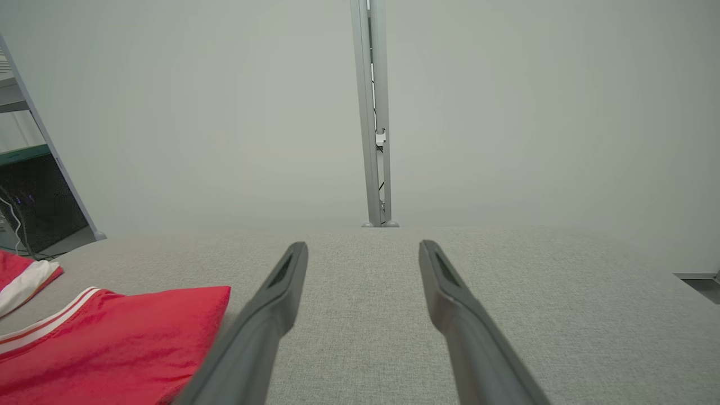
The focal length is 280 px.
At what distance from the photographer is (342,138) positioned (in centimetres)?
74.0

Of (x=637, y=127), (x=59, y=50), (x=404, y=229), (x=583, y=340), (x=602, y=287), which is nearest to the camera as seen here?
(x=583, y=340)

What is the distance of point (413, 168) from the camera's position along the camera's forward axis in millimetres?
755

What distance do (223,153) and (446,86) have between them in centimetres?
62.5

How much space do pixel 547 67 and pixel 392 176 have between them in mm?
439

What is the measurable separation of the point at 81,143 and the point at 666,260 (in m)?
1.758

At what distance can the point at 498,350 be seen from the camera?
0.064m

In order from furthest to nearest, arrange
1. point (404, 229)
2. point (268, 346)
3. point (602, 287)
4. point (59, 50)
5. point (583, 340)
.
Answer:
point (59, 50)
point (404, 229)
point (602, 287)
point (583, 340)
point (268, 346)

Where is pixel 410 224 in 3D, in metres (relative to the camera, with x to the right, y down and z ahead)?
(0.155, 0.068, 0.821)

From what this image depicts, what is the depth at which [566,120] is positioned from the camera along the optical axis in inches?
25.77

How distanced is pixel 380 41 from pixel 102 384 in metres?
0.730

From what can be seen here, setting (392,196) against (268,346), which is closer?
(268,346)

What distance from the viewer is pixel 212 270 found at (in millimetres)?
400

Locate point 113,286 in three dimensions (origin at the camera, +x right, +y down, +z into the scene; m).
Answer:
(-0.349, 0.121, 0.390)

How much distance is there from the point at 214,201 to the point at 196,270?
1.655ft

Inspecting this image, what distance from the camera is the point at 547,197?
73.2 cm

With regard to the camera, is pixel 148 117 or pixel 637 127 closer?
pixel 637 127

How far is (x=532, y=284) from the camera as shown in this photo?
32.7 cm

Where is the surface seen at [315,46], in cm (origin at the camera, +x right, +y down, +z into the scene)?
(-10.0, -37.3, 66.3)

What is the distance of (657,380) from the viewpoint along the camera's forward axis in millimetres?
210

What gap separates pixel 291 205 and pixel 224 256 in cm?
40.0

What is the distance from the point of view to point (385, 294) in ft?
1.052

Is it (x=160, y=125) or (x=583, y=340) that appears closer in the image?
(x=583, y=340)
